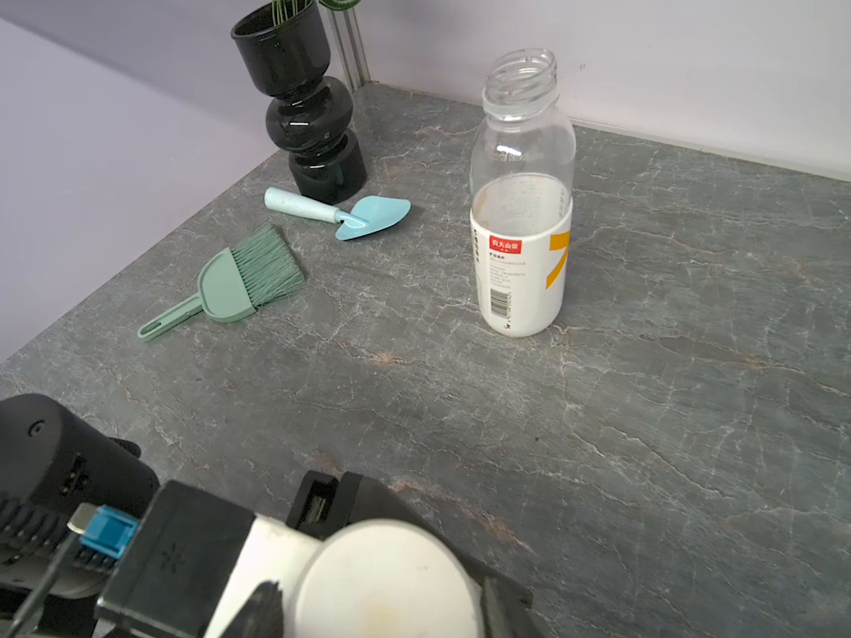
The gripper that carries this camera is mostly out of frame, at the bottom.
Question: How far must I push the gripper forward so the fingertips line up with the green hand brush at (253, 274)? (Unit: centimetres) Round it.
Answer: Roughly 42 centimetres.

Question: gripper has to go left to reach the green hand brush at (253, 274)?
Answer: Yes.

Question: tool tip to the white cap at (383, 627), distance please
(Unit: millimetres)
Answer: Roughly 16 millimetres.

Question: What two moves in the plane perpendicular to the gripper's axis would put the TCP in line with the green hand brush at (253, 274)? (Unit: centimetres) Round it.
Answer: Left 15 centimetres, then down 4 centimetres.

